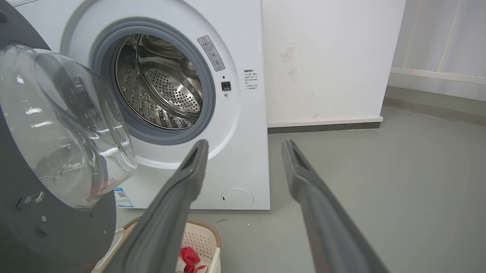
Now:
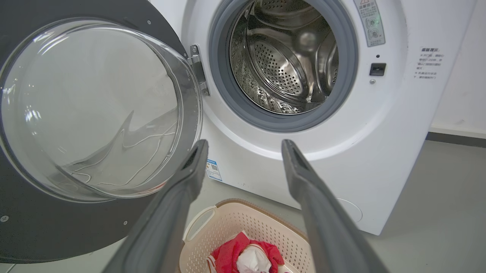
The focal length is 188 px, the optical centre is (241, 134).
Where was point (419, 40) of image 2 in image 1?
[241, 65]
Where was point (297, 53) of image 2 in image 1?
[188, 77]
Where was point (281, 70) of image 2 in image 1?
[178, 92]
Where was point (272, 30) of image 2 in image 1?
[161, 58]
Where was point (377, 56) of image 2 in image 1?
[223, 77]
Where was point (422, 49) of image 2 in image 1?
[244, 70]
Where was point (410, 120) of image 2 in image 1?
[254, 118]
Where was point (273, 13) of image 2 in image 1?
[161, 44]
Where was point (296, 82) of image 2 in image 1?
[193, 101]
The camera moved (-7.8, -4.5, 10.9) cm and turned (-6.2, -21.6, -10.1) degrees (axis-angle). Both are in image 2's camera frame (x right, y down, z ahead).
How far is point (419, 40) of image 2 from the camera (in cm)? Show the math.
Same point in image 1: (241, 65)
Lens distortion: too large to triangulate
Estimated depth: about 26.1 cm
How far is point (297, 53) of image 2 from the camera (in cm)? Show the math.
Same point in image 1: (188, 77)
Lens distortion: small
With the camera's turn undone = (188, 77) rotated by (6.2, 21.6, 10.1) degrees = (272, 53)
Disparity in x = 272 - 297 = -25 px
Pixels from centre = 272 - 241 = 31 px
Depth = (focal length * move right - pixels from centre * move ahead) / disparity = (188 * (-7.8) - 31 * 10.9) / (-25) = (-1466.4 - 337.9) / (-25) = -1804.3 / (-25) = 72.2 cm
